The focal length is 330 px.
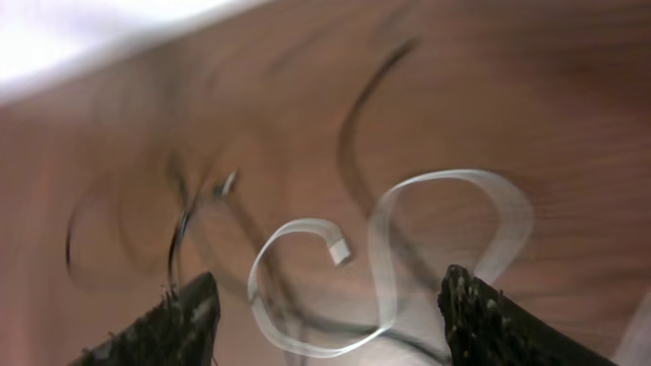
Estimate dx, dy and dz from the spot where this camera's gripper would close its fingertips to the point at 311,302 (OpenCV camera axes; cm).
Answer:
(-1.1, 8.9, 24.1)

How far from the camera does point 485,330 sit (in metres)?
0.068

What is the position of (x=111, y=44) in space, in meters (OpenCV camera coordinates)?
(-0.347, -0.225, 0.537)

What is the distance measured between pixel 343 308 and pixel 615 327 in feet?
0.671

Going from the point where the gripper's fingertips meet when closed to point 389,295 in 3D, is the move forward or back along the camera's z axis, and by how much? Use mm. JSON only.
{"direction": "forward", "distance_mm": 204}

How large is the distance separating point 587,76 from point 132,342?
0.319m

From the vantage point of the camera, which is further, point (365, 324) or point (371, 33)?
point (371, 33)

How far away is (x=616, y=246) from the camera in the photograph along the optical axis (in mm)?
227

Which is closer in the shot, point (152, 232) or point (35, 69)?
point (152, 232)

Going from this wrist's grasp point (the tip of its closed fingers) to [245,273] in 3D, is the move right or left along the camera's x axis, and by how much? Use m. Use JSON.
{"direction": "left", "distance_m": 0.088}

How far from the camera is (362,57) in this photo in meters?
0.341

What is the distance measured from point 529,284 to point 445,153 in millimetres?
122

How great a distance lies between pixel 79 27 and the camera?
1.618 feet

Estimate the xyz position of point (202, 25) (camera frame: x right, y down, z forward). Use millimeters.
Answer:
(-171, -223, 470)

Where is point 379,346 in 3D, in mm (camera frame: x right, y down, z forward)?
(52, 149, 297)

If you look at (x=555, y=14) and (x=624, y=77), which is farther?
(x=555, y=14)

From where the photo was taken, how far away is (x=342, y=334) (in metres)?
0.316

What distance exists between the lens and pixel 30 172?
68.9 cm

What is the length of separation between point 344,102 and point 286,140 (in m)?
0.080

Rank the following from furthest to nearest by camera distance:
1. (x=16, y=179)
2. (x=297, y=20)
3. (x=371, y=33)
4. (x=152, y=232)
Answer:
1. (x=16, y=179)
2. (x=152, y=232)
3. (x=297, y=20)
4. (x=371, y=33)

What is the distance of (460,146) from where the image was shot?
0.934ft

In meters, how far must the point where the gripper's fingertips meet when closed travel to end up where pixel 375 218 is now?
0.224

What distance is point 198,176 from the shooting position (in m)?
0.437

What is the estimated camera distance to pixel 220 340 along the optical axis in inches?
15.24

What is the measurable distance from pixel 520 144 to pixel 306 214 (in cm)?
20.6

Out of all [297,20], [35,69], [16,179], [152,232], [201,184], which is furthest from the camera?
[16,179]

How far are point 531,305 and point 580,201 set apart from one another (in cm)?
8.5
